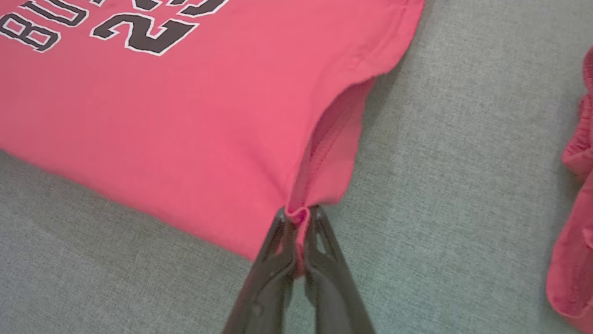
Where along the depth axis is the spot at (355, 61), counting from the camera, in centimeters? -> 19.5 cm
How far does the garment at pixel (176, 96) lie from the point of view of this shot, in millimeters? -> 194 mm
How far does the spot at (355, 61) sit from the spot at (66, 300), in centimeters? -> 22.9 cm
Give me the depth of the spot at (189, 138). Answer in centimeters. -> 17.7 cm
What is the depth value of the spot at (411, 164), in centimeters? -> 18.5 cm
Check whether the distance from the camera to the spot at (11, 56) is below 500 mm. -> yes
